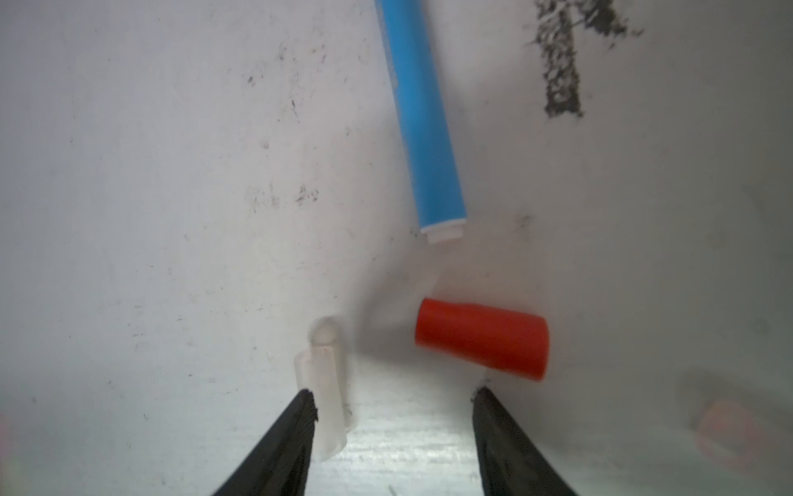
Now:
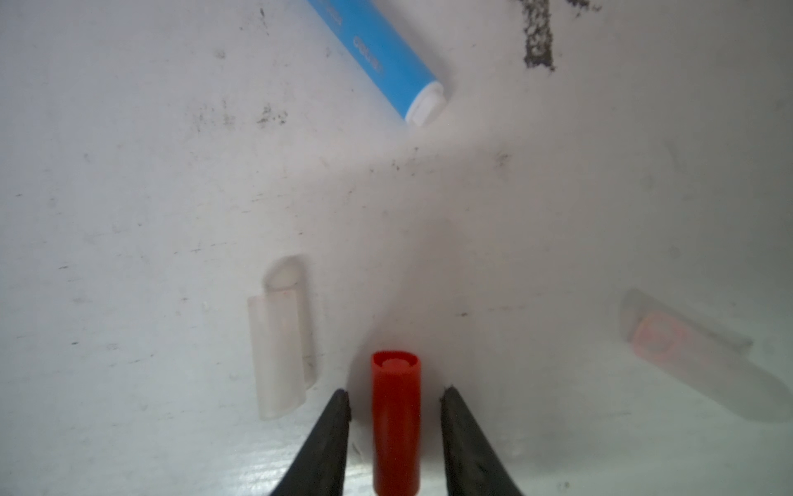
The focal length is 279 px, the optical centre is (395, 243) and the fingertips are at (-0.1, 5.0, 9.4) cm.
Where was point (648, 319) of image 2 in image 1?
[718, 408]
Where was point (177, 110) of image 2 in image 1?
[239, 195]
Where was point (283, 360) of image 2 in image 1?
[327, 406]
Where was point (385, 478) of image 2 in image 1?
out of view
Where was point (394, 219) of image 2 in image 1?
[415, 283]
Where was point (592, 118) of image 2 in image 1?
[634, 164]
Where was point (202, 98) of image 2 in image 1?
[255, 184]
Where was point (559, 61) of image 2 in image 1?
[588, 105]
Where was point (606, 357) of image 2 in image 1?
[660, 444]
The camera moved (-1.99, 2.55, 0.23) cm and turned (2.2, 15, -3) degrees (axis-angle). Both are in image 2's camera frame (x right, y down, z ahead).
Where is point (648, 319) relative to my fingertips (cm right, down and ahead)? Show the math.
Match in image 1: (718, 408)
Lens distortion: small
With the camera's turn undone = (718, 408) rotated by (-2.2, -15, 3) degrees = (582, 398)
Shift in y = 398 − 319 = 79 px
Pixels from centre = 398 − 243 = 155 px
Depth = (focal length × move down − pixels from centre × move ahead) / shift = (279 × 2.55 − 155 × 0.23) / 79 = (711.45 − 35.65) / 79 = 675.8 / 79 = 8.6 cm
Right of the camera = (x − centre x) × depth / focal length = (648 − 395) × 8.6 / 279 = 7.8 cm
Down from the camera = (y − centre y) × depth / focal length = (319 − 243) × 8.6 / 279 = 2.3 cm
From the fingertips = (right, down, depth) − fingertips = (7.8, 2.3, 8.6) − (-0.1, 5.0, 9.4) = (7.9, -2.7, -0.8) cm
Between the fingers? no
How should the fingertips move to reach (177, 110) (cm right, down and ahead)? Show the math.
Match in image 1: (239, 195)
Lens distortion: small
With the camera's turn undone = (239, 195) rotated by (-2.2, -15, 3) degrees = (129, 185)
Shift in y = 185 − 110 = 75 px
Pixels from centre = 185 − 243 = -58 px
Depth = (focal length × move down − pixels from centre × move ahead) / shift = (279 × 2.55 − (-58) × 0.23) / 75 = (711.45 − (-13.34)) / 75 = 724.79 / 75 = 9.7 cm
Right of the camera ≈ -7.6 cm
Down from the camera ≈ -4.3 cm
From the fingertips = (right, down, depth) − fingertips = (-7.6, -4.3, 9.7) − (-0.1, 5.0, 9.4) = (-7.5, -9.3, 0.3) cm
Between the fingers? no
